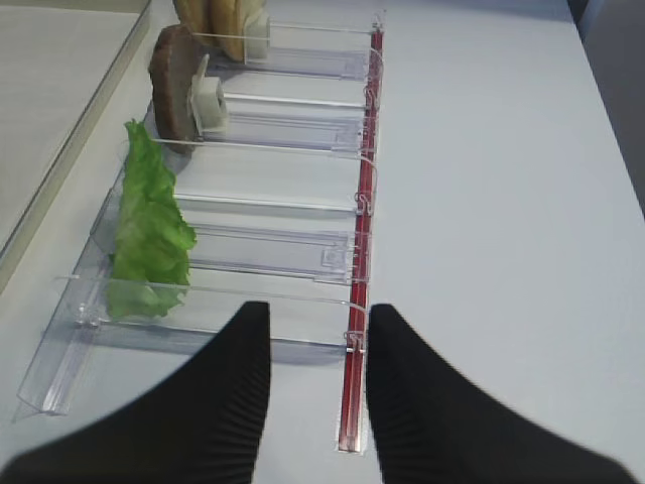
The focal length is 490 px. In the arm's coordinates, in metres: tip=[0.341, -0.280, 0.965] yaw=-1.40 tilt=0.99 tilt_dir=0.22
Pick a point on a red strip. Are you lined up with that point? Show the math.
Red strip: at (353, 385)
Spot straight below the gripper: (340, 457)
Error right in the picture ≈ 0.008 m
Error up in the picture ≈ 0.037 m
Picture right, in the arm's axes = (cos(yaw), sin(yaw)) = (cos(-1.40), sin(-1.40)) = (0.170, -0.985)
Picture up, in the arm's axes = (-sin(yaw), cos(yaw)) = (0.985, 0.170)
Move = error right × picture right + error up × picture up = 0.008 × (0.170, -0.985) + 0.037 × (0.985, 0.170) = (0.038, -0.002) m
Goal = tip + move = (0.341, -0.280) + (0.038, -0.002) = (0.379, -0.282) m
Distance to move = √(0.038² + (-0.002)²) = 0.038 m
Lined up (within 0.02 m)? 0.038 ≥ 0.02, so no
